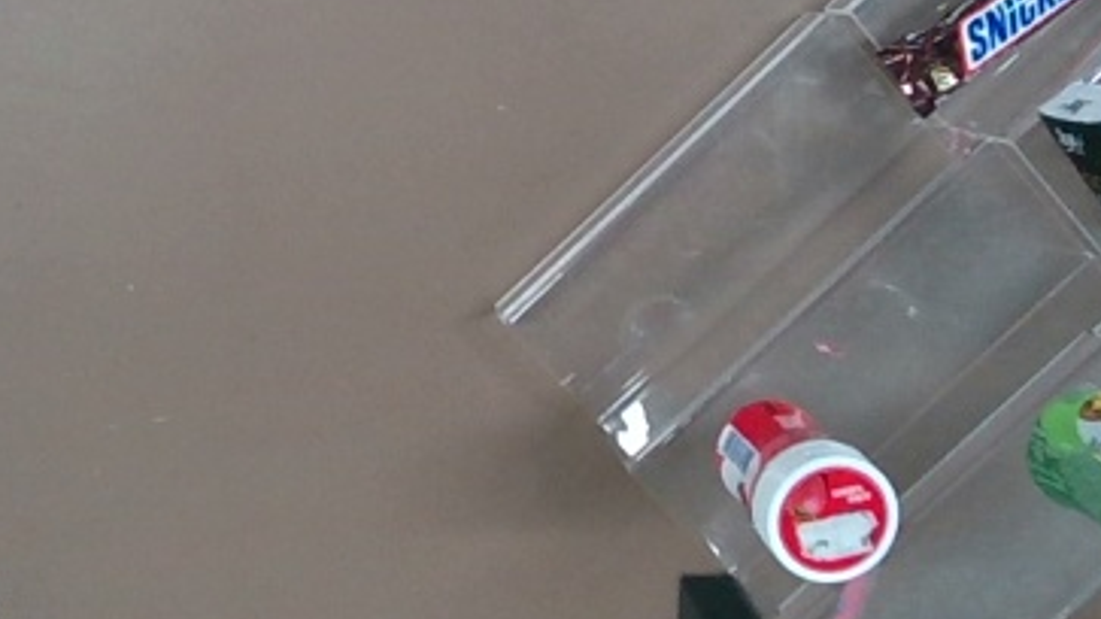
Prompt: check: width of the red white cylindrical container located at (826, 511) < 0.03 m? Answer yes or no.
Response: no

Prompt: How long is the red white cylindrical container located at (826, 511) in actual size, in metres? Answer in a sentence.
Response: Judging from the image, the red white cylindrical container located at (826, 511) is about 0.081 m long.

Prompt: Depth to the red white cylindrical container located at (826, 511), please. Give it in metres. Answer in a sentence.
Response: In this image, the depth of the red white cylindrical container located at (826, 511) is roughly 0.439 m.

